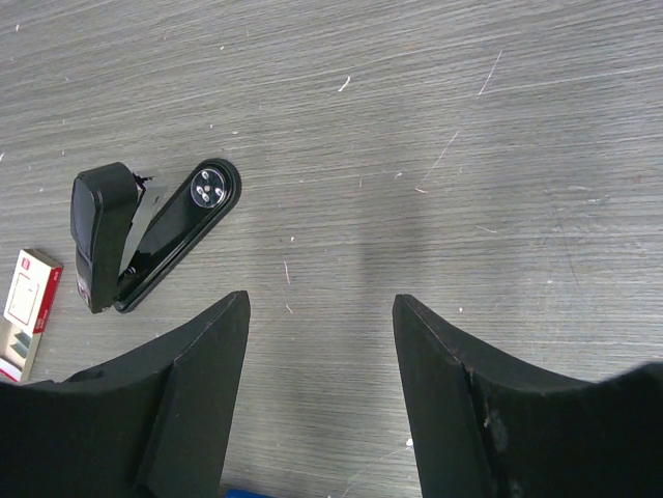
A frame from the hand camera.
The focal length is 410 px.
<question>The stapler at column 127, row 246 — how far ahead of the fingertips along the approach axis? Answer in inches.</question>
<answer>About 3.8 in along the axis.</answer>
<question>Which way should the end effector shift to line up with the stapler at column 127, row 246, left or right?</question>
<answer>For the stapler at column 127, row 246, it's left.</answer>
